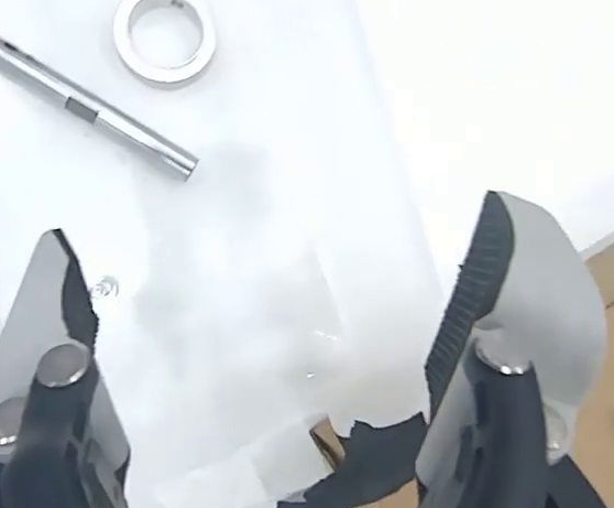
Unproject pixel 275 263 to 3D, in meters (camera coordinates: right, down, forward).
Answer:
(-0.020, 0.009, 0.285)

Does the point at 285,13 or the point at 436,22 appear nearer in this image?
the point at 285,13

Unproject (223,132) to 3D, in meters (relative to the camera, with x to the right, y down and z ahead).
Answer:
(-0.047, -0.060, 0.274)

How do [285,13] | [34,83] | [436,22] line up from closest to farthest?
1. [34,83]
2. [285,13]
3. [436,22]

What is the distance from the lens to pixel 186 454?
0.276m

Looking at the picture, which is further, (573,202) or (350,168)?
(573,202)

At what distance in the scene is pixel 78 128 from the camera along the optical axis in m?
0.253

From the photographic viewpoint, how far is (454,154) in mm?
313

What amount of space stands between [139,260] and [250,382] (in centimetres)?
8.6

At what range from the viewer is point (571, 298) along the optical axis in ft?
0.291

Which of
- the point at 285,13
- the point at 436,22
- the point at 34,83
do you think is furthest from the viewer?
the point at 436,22

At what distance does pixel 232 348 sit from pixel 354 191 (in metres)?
0.104

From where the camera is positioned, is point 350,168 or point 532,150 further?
point 532,150

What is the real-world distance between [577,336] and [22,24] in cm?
27.2

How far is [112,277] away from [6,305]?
0.050m

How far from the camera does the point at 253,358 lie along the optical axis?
0.284 metres

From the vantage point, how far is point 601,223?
1.125ft

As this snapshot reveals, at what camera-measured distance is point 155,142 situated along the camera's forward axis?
25.6 centimetres

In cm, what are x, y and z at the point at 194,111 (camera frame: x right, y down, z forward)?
(-6.2, -7.0, 26.9)

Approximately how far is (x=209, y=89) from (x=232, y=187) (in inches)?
2.10

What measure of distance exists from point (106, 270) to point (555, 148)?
10.86 inches

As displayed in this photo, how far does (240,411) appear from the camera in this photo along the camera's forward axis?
28.3 centimetres

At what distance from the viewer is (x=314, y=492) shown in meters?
0.200
